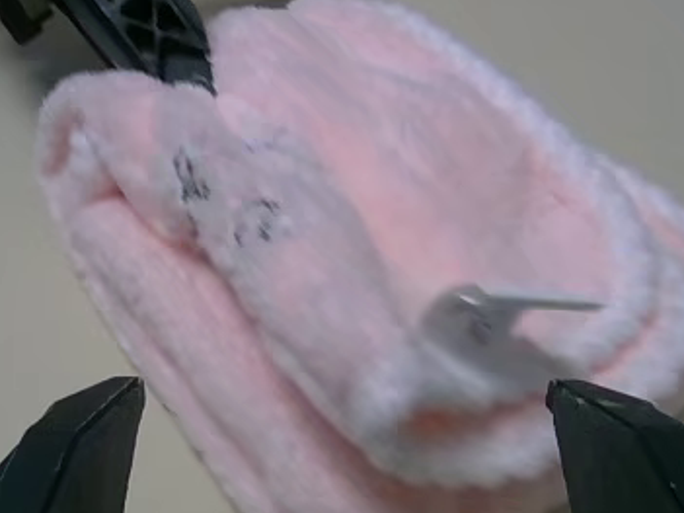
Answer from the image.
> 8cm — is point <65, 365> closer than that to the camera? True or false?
False
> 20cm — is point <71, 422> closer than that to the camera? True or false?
True
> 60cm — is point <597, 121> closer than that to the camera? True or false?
True
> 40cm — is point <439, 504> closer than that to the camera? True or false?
True
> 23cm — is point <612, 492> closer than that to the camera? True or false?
True
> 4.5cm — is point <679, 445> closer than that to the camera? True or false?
False
